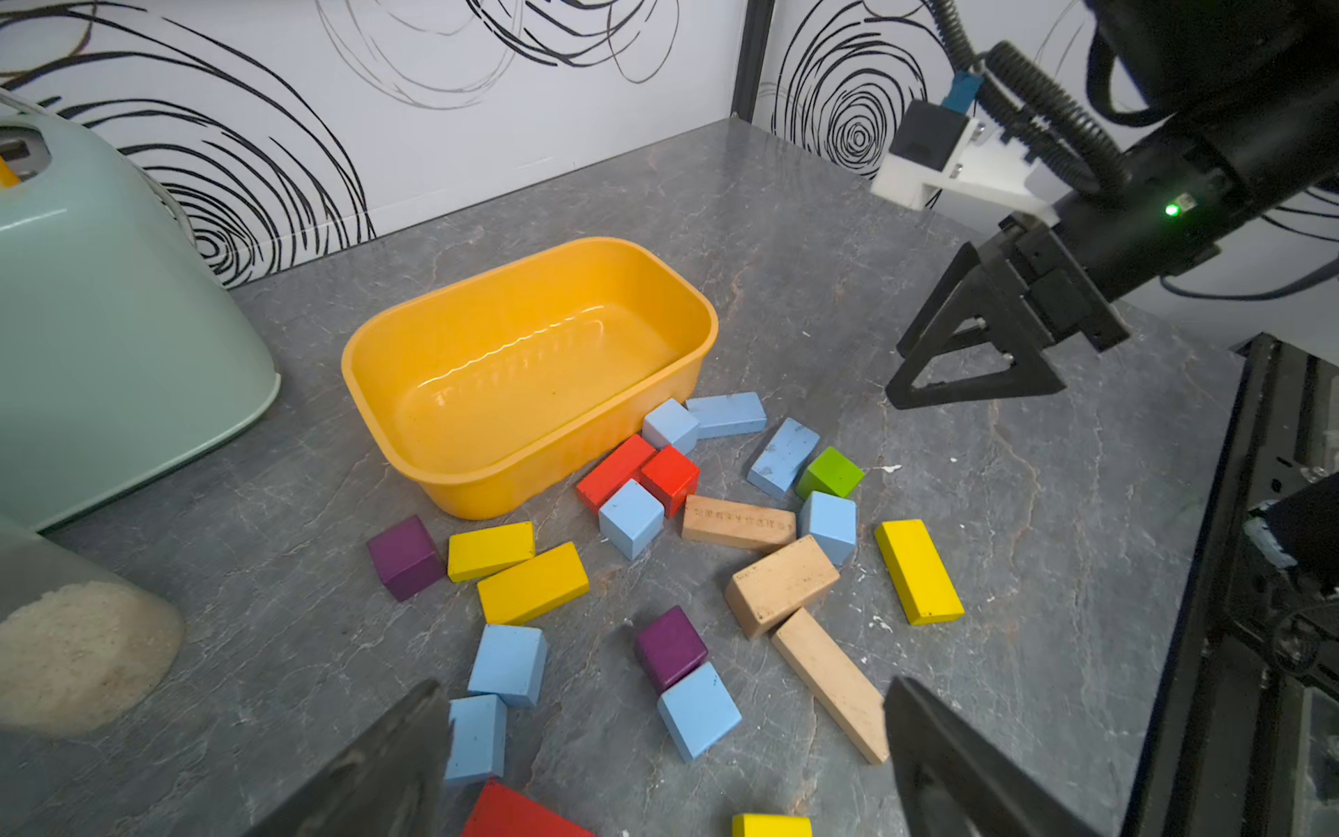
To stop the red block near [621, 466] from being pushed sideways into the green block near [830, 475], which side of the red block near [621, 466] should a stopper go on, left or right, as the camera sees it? right
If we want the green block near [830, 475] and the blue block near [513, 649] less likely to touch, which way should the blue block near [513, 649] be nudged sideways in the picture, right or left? left
